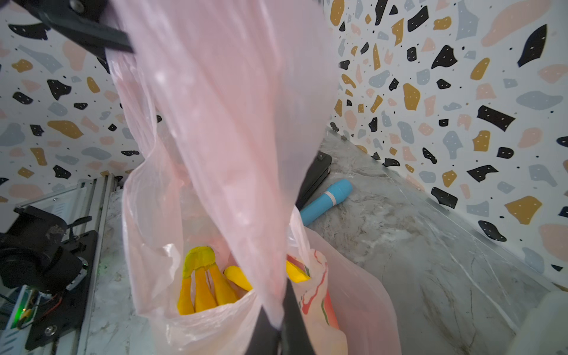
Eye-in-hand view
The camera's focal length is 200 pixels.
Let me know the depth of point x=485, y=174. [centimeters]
Around 40.0 centimeters.

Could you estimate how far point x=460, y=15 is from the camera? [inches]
I'd estimate 14.1 inches.

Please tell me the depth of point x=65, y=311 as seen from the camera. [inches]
It's about 13.4 inches away.

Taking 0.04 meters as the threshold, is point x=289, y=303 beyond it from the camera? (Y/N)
Y.

